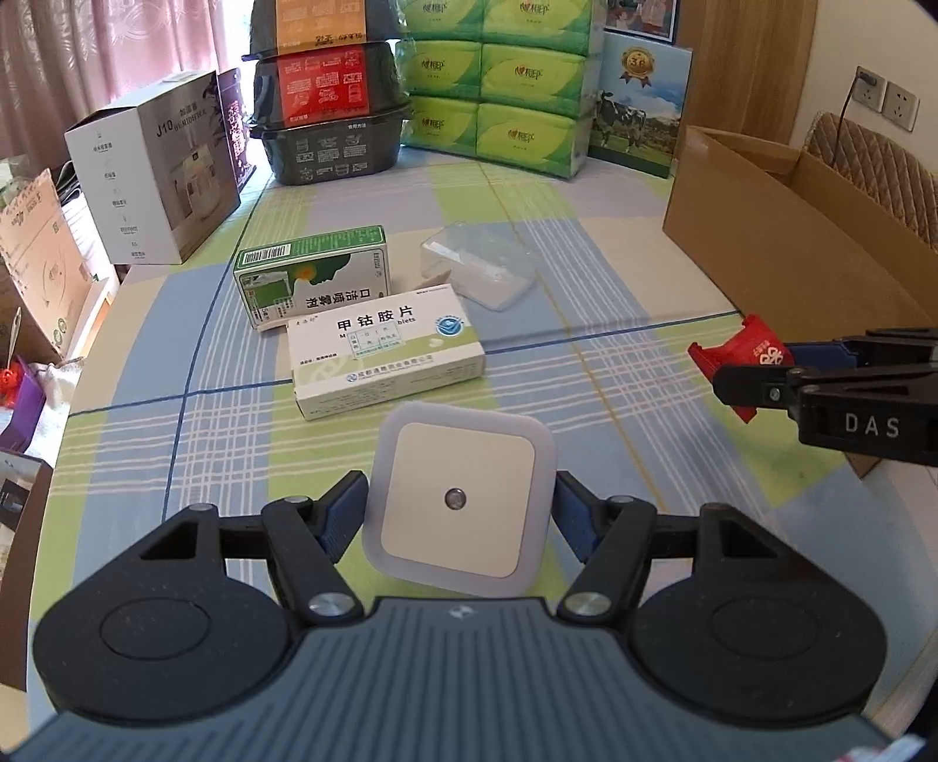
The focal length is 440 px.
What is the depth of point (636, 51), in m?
0.43
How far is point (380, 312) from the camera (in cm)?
29.3
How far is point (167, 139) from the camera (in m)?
0.30
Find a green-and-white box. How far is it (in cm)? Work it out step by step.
Location: (353, 356)
Edges: (292, 372), (471, 326)
Span in pixels = √((471 − 292)² + (372 − 326)²) = 185 px
Actual span ≈ 12.0 cm
Depth = focal length × actual span ÷ span in pixels = 440 × 12.0 ÷ 185 = 28.5 cm
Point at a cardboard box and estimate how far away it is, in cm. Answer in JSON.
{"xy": [151, 157], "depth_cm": 29.3}
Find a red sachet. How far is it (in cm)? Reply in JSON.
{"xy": [754, 345], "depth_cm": 17.5}
